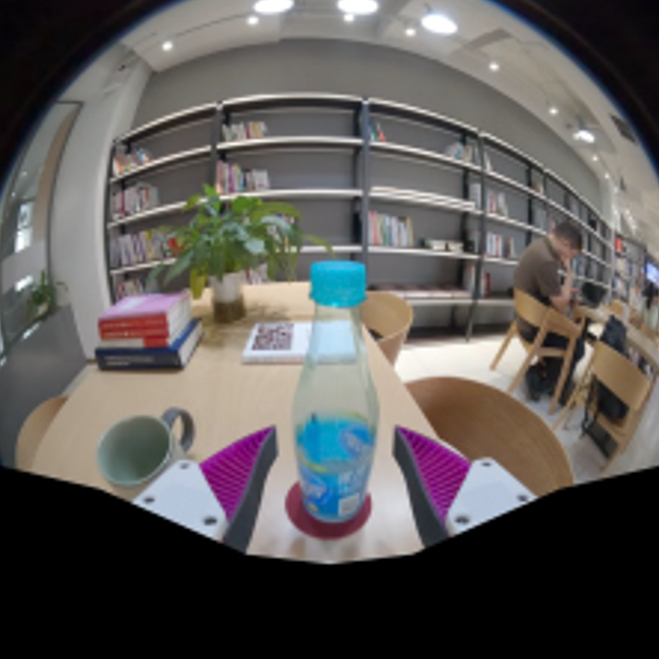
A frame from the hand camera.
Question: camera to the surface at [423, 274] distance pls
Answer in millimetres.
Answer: 2299

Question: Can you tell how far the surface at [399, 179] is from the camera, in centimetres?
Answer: 187.6

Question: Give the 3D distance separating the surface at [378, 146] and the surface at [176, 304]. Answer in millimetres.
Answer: 1795

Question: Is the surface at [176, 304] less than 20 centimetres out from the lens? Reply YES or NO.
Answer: NO

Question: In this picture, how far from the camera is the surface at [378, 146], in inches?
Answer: 60.1

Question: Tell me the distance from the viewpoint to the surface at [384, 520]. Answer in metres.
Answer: 0.201

